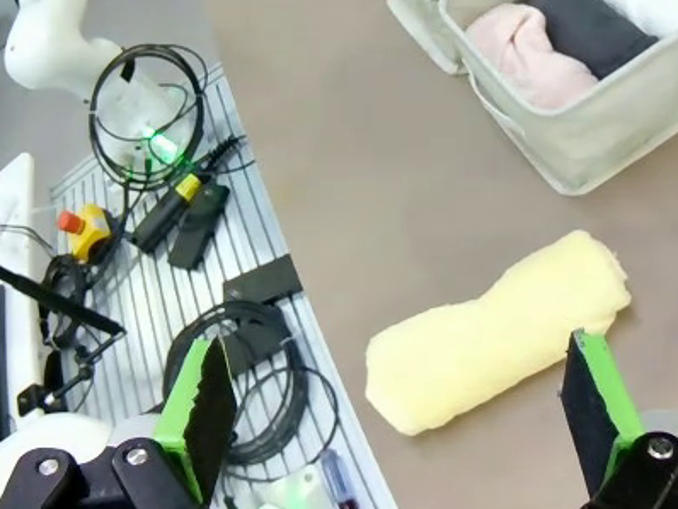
**Question:** Estimate the physical length of the yellow rolled towel from the picture.
(1) 9.5 in
(2) 17.4 in
**Answer:** (1)

**Question:** What's the camera's distance to the yellow rolled towel?
(1) 33.1 in
(2) 11.2 in
(3) 19.2 in
(4) 57.0 in
**Answer:** (3)

